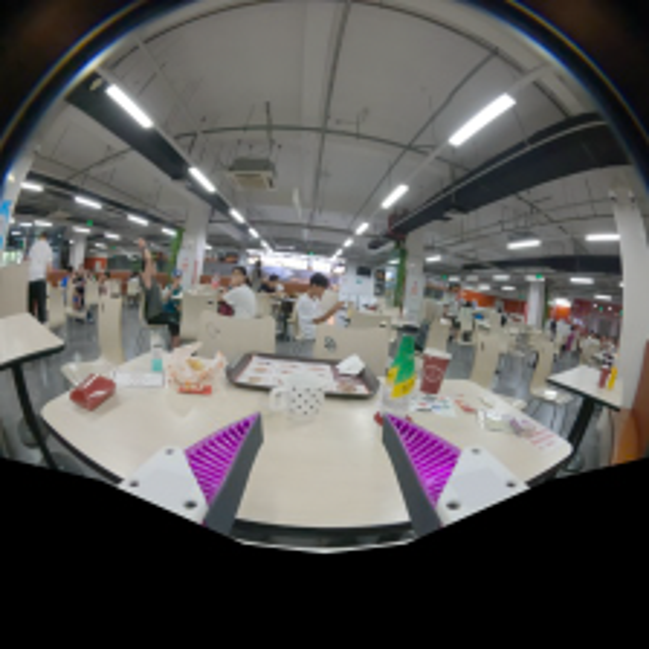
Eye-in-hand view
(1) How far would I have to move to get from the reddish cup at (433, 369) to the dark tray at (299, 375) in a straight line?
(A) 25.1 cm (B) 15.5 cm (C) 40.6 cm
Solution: C
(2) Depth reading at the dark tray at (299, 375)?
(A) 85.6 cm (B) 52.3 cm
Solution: B
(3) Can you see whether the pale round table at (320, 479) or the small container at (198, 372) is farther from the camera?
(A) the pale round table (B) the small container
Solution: B
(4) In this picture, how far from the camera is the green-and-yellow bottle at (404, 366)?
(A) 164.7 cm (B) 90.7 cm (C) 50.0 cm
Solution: C
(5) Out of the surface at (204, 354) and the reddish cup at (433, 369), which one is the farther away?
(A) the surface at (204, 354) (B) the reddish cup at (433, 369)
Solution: A
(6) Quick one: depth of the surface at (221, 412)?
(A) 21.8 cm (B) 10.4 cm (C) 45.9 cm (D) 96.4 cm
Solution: C
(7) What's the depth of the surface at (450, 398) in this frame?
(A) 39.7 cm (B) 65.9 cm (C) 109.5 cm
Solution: B
